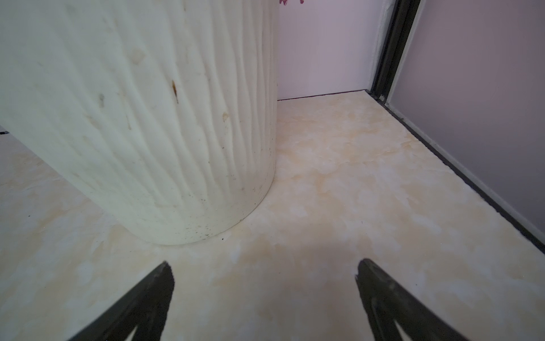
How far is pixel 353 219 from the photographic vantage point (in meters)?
0.212

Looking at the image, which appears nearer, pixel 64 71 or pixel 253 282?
pixel 64 71

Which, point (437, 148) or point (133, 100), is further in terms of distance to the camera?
point (437, 148)

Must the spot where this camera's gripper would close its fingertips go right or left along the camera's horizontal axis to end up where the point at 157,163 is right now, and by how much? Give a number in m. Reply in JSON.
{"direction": "left", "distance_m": 0.075}

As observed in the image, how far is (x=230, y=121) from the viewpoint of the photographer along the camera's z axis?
0.144 m

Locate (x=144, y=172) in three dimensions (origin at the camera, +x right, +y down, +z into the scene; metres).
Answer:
(-0.085, 0.006, 0.134)

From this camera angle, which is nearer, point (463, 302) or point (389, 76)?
point (463, 302)

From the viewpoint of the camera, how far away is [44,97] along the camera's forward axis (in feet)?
0.306

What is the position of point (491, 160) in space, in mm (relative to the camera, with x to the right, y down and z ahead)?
(320, -4, 269)

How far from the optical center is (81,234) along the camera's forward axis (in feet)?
0.743

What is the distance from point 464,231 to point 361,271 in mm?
182

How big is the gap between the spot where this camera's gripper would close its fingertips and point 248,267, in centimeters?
10.1

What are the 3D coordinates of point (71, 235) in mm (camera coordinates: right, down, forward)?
(-232, 80, 227)

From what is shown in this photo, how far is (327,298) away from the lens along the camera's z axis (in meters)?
0.162

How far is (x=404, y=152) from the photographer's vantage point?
280 mm

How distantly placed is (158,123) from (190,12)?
0.058 m

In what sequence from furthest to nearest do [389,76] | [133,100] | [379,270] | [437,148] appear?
[389,76]
[437,148]
[133,100]
[379,270]

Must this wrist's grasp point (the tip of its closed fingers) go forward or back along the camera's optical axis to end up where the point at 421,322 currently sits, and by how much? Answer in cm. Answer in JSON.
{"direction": "back", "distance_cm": 3.5}

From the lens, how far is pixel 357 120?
0.352 meters

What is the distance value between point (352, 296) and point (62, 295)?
267 millimetres

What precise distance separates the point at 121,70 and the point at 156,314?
0.106 m

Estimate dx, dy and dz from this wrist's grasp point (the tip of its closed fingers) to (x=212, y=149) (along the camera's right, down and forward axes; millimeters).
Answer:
(-41, -61, 50)

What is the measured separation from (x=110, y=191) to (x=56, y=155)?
0.120 ft

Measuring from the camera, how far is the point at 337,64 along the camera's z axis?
45.2 cm

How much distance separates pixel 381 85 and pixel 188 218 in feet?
1.621

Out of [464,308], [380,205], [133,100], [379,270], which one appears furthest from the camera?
[380,205]

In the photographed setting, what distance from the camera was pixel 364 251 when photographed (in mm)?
186
